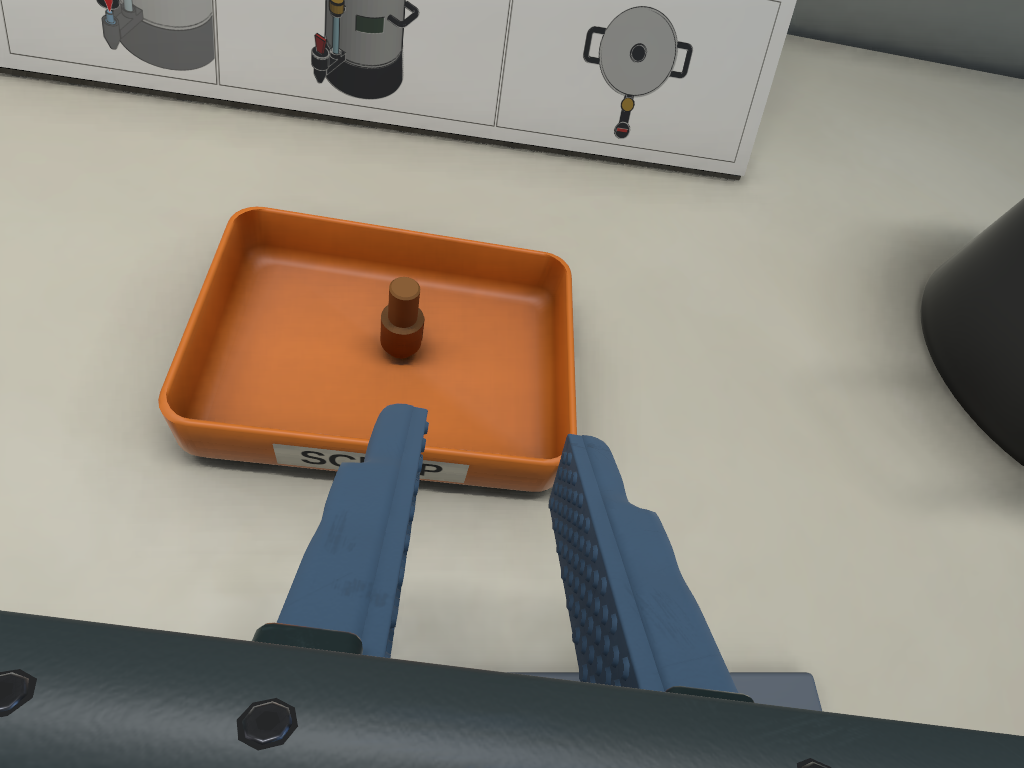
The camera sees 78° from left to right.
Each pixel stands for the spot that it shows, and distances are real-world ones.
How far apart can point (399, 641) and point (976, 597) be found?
9.57 inches

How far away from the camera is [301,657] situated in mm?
60

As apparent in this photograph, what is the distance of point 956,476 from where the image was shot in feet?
1.005

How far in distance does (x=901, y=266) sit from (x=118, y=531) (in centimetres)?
42.8

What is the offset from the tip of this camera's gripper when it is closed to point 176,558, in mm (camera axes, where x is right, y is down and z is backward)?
(-111, 43, -69)

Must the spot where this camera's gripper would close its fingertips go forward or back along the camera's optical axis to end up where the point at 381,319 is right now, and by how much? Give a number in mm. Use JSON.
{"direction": "forward", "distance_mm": 110}

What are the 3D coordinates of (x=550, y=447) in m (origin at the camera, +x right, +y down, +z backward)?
(0.016, 0.027, -0.266)

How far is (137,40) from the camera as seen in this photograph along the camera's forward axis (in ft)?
1.080

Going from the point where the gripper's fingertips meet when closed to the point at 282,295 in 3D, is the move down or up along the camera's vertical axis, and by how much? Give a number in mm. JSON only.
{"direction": "up", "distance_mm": 57}

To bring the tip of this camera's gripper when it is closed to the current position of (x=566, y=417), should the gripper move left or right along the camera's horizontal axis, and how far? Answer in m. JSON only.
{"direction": "right", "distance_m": 0.027}

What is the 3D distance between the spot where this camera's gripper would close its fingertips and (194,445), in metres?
0.133

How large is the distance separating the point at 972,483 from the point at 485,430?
237 millimetres

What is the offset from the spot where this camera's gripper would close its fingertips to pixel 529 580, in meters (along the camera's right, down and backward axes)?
(0.012, 0.057, -0.088)

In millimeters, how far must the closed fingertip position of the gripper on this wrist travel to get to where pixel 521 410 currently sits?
125

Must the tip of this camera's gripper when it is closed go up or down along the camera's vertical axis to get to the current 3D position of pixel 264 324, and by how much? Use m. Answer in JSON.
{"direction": "up", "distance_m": 0.043}

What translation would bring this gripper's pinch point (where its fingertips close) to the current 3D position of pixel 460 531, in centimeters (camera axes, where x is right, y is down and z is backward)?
(-1.5, 3.9, -9.3)

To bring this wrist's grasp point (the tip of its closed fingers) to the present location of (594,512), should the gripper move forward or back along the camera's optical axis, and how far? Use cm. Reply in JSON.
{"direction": "back", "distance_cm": 3.2}

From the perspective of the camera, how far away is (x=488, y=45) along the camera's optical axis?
350 millimetres

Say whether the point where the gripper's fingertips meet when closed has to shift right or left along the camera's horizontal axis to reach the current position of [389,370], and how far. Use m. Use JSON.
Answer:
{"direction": "left", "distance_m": 0.048}

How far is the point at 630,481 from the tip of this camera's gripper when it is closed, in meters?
0.134
